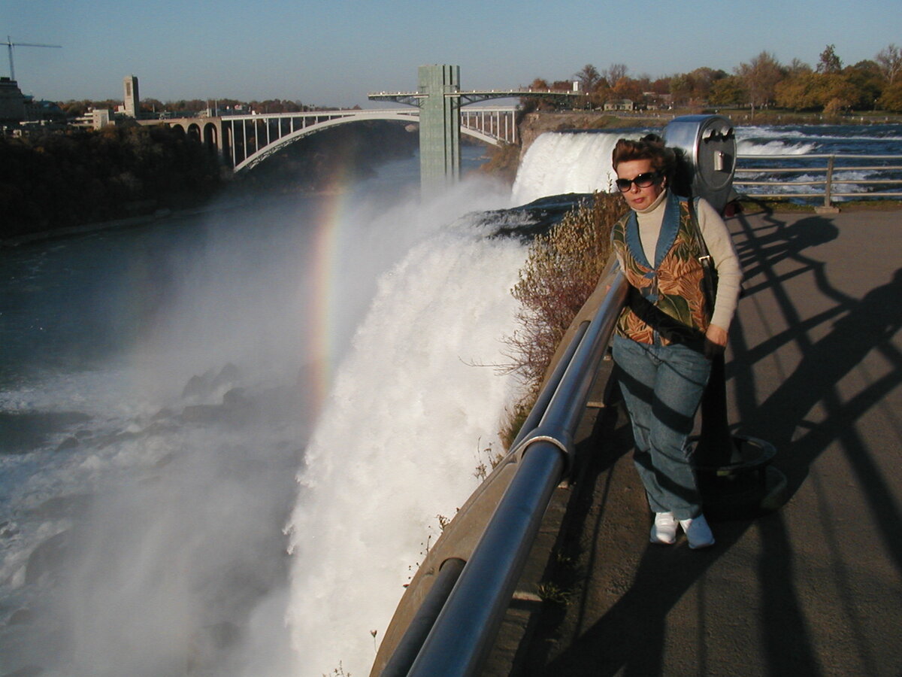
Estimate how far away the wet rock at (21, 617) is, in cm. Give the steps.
Edges: (8, 620), (32, 616)
Actual size: about 33.4 cm
Size in the image = sqrt((32 - 8)^2 + (620 - 616)^2) = 24 px
Focal length: about 790 px
Depth = focal length * actual size / size in the image = 790 * 33.4 / 24 = 1099.4 cm
